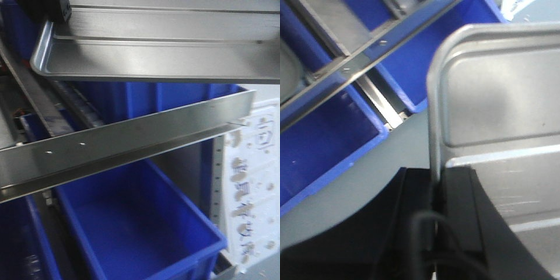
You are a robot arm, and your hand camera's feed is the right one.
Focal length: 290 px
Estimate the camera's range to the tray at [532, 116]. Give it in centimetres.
about 14.7 cm

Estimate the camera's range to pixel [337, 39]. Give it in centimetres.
about 28.4 cm

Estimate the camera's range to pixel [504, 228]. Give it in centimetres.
about 7.7 cm

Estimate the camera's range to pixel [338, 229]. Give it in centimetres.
about 7.4 cm

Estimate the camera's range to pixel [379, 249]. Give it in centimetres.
about 6.5 cm

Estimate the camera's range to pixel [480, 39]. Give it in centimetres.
about 12.1 cm

